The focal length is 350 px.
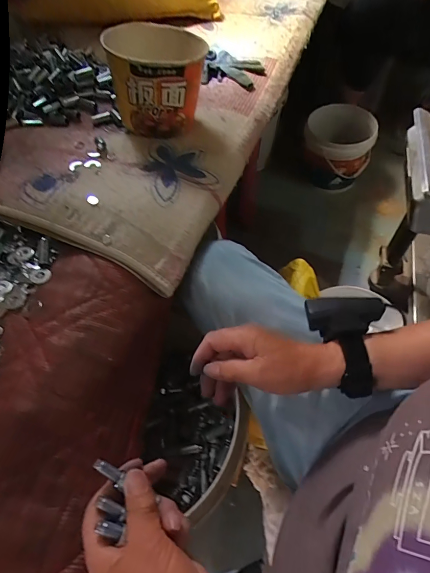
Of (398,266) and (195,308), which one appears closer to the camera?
(195,308)

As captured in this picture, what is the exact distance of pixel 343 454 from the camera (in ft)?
1.044

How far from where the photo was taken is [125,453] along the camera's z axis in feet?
1.148

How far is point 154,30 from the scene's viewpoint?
522 mm

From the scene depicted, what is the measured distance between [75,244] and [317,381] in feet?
0.993

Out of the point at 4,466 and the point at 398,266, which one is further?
the point at 398,266

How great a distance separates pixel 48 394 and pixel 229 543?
20.36 inches

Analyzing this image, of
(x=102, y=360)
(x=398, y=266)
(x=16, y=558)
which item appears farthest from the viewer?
(x=398, y=266)

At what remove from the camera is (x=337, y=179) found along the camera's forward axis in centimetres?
109.0

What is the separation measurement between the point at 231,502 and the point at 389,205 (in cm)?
91.7

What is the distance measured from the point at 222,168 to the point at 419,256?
63.8cm

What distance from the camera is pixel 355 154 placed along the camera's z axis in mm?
1022

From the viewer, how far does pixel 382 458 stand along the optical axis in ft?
0.723

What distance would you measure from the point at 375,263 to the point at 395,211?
22.6cm

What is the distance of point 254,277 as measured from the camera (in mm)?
421

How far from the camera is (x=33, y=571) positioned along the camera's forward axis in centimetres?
27.4

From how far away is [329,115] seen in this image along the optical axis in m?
1.061

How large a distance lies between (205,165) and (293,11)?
56.3 cm

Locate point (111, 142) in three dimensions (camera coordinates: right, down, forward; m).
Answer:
(-0.152, -0.212, 0.515)

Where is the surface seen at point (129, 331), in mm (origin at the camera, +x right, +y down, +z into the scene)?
(-94, 50, 387)

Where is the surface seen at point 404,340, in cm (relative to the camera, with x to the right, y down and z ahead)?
(17.2, 4.9, 31.7)

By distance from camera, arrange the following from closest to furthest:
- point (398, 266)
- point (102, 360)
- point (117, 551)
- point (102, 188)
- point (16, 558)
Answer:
point (117, 551) < point (16, 558) < point (102, 360) < point (102, 188) < point (398, 266)

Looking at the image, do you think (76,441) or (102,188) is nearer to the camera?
(76,441)
